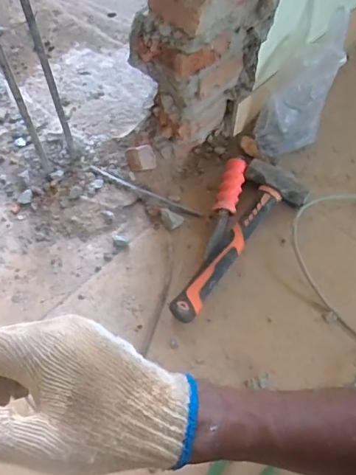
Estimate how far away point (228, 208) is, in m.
0.739
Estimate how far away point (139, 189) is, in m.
0.778
